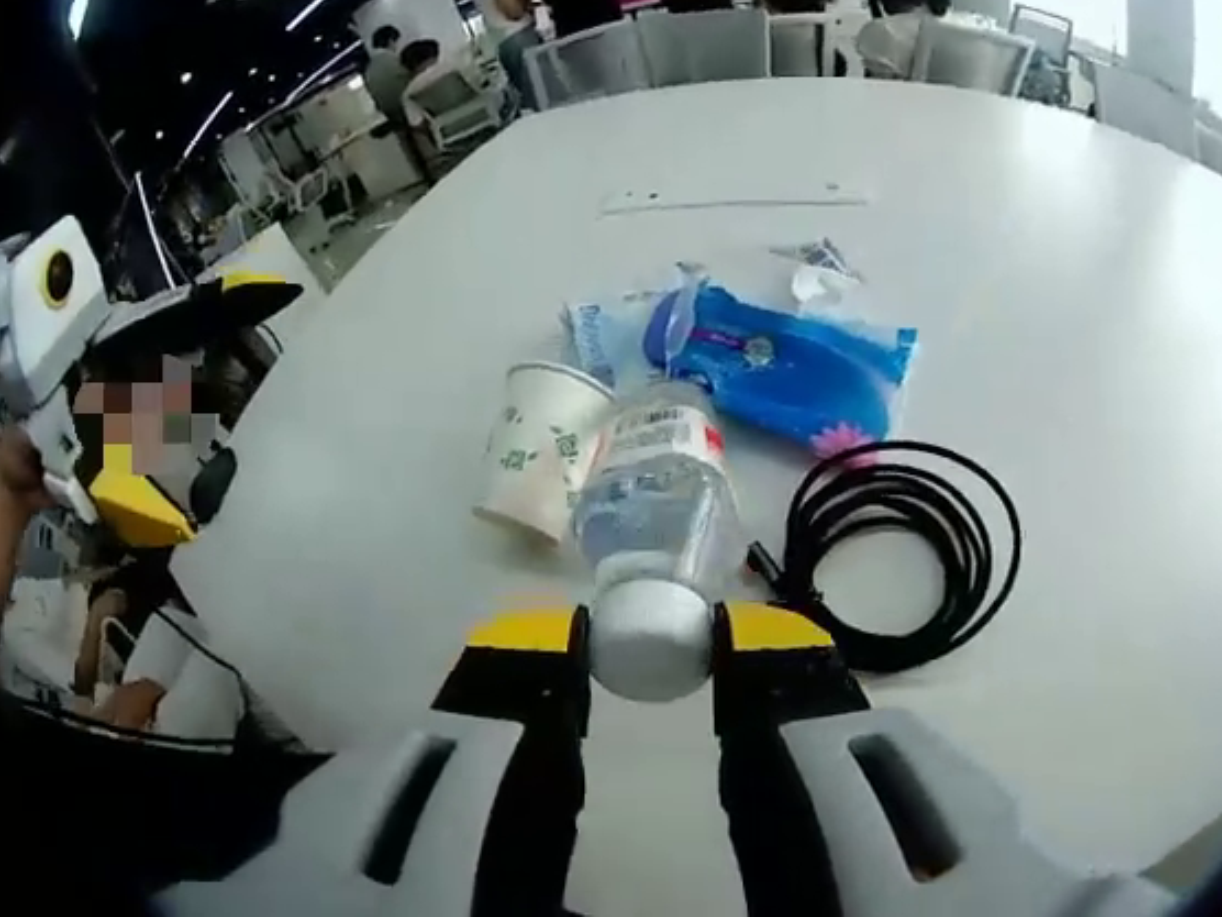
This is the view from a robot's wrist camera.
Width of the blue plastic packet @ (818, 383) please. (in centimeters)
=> 6.4
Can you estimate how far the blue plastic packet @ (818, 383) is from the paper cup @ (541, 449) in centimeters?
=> 15.4
